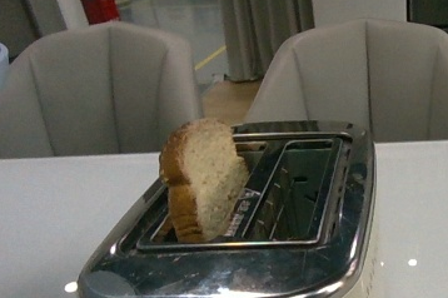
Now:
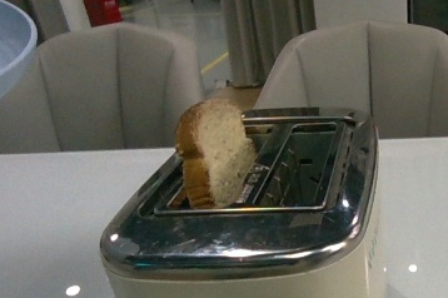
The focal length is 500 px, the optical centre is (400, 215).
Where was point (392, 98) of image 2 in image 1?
[391, 98]
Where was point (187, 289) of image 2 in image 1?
out of view
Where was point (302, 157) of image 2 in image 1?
[296, 174]
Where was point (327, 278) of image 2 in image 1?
out of view
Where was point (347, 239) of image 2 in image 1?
[343, 278]
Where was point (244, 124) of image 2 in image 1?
[235, 141]
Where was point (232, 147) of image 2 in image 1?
[221, 168]
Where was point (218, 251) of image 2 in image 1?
[205, 293]
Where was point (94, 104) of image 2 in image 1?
[86, 105]
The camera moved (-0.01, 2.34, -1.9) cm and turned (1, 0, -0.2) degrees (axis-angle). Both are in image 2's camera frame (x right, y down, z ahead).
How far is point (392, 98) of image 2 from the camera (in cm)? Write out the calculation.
Same point in image 1: (391, 98)
Lens distortion: small
With the camera's turn undone = (391, 98) rotated by (-1, 0, 0.2) degrees = (391, 107)
Parallax in y = 107 - 98 = 9 px, too small to triangulate
Depth ≈ 103.5 cm
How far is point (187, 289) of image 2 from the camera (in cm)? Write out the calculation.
Same point in image 1: out of view, so can't triangulate
Depth ≈ 25.4 cm
